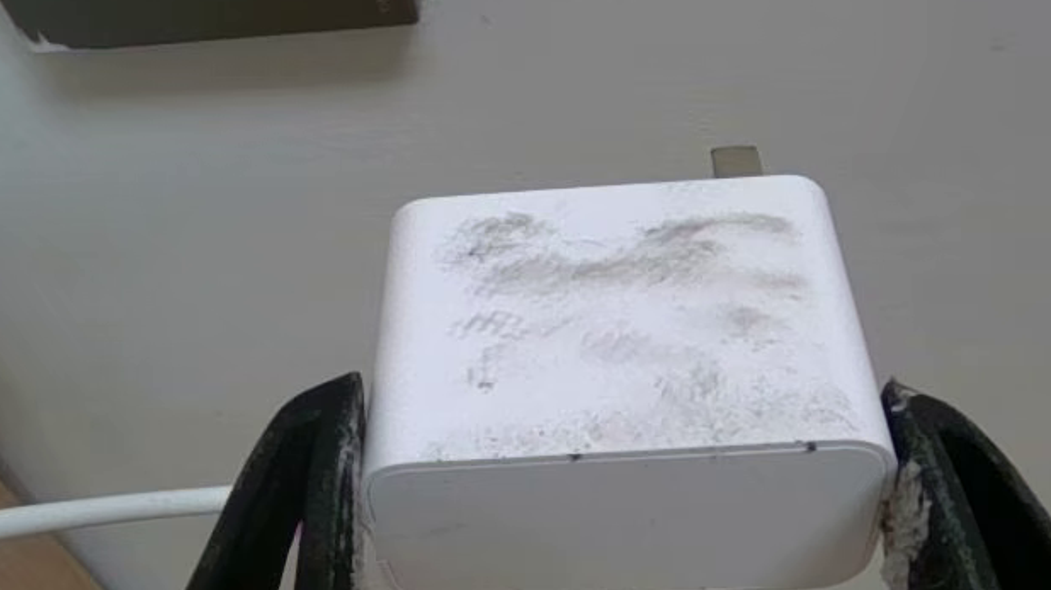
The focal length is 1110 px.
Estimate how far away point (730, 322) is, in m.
0.127
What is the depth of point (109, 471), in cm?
35.2
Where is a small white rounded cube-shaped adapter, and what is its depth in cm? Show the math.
Location: (628, 431)
Endpoints: (374, 400), (873, 378)
Apparent size = √((873 - 374)² + (400 - 378)²) = 499 px
True size ≈ 5.5 cm
Distance = focal length · true size / apparent size = 1110 · 5.5 / 499 = 12.2 cm
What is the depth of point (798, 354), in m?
0.123
